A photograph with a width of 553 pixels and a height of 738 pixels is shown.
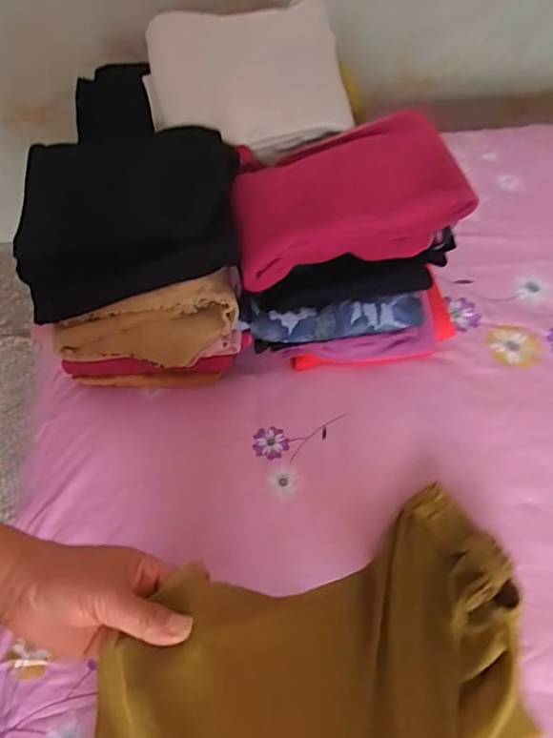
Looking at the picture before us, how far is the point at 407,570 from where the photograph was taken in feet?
1.899

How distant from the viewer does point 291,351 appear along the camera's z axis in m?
0.750

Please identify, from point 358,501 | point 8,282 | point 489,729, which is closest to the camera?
point 489,729

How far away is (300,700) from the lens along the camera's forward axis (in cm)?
37.7

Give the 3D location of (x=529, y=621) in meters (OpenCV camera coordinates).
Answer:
(0.270, 0.269, 0.600)

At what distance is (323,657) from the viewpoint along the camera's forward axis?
422 millimetres

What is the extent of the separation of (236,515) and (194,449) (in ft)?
0.324

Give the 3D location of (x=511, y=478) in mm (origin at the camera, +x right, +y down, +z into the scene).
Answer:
(282, 131, 676)

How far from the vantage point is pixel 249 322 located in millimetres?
677

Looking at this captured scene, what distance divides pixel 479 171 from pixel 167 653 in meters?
0.814

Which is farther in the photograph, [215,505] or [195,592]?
[215,505]

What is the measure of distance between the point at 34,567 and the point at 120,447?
0.354m

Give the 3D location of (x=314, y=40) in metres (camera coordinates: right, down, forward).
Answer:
(0.046, -0.405, 0.693)

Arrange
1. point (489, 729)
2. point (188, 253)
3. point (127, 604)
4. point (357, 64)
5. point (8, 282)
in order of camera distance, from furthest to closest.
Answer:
point (8, 282), point (357, 64), point (188, 253), point (489, 729), point (127, 604)

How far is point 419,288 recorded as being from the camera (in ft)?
2.307

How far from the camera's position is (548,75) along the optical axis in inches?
45.02

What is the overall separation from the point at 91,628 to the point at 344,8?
3.401 feet

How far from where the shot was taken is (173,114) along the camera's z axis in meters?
0.710

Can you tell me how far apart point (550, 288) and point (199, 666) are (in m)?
0.699

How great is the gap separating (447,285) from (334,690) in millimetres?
569

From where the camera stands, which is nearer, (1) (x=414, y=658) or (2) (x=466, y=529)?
(1) (x=414, y=658)

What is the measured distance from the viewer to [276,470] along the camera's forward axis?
27.09 inches

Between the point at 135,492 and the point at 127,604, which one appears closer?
the point at 127,604
